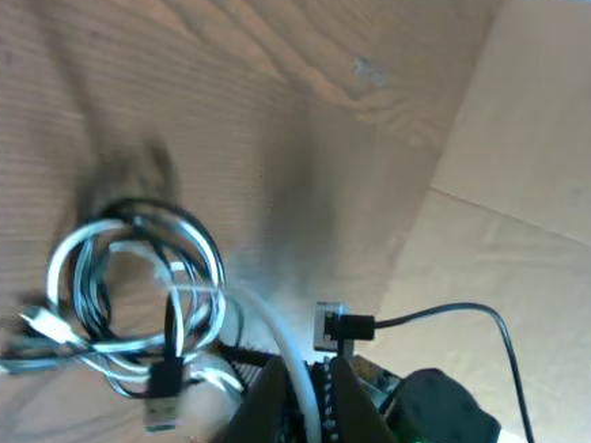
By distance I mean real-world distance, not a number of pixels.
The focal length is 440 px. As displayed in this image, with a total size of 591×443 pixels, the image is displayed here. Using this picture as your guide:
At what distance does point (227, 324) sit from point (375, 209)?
1.123ft

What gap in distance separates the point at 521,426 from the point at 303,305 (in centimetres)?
62.8

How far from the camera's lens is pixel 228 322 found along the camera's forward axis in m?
0.39

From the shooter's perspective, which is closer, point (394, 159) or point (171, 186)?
point (171, 186)

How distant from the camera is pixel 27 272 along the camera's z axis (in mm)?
213

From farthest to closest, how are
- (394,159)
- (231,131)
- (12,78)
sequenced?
(394,159), (231,131), (12,78)

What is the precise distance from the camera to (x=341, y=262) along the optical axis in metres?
0.62

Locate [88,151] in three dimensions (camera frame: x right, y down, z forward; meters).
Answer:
(-0.099, -0.034, 0.214)

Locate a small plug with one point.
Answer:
(160, 408)

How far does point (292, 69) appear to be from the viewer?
0.33 m

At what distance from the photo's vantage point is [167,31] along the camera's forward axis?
0.22 m

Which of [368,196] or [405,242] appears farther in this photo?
[405,242]

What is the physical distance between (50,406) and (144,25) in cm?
21.9

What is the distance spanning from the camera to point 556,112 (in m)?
0.80

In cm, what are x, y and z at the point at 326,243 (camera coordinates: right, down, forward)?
(3.9, 2.7, 54.0)

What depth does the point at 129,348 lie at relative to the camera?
0.875 feet

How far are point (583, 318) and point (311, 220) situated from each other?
0.65 metres

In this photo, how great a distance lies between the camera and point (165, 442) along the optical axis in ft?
1.28
